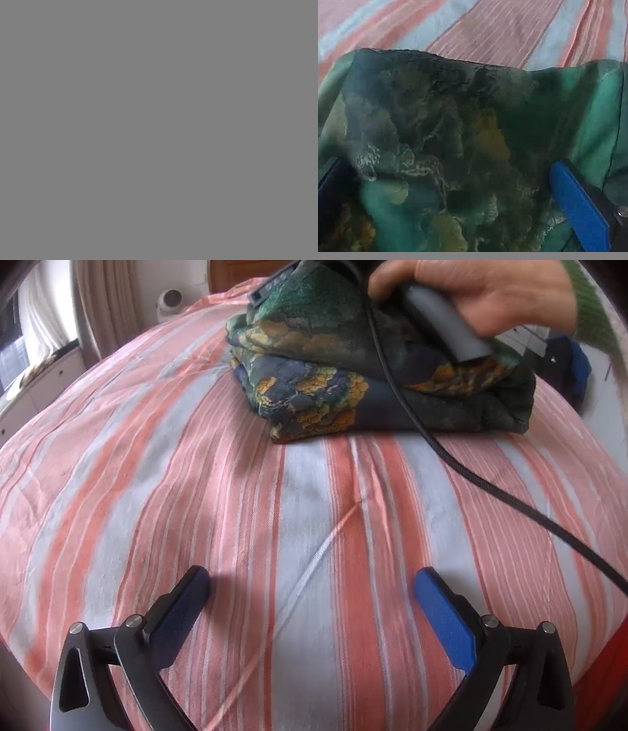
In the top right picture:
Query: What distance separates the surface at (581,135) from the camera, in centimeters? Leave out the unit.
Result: 16.2
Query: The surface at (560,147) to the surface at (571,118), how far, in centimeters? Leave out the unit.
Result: 2.5
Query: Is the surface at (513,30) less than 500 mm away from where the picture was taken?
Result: yes
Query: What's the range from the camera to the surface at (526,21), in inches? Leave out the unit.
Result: 9.5
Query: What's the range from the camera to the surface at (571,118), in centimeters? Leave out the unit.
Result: 16.5
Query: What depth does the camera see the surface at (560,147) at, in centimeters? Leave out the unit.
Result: 15.6
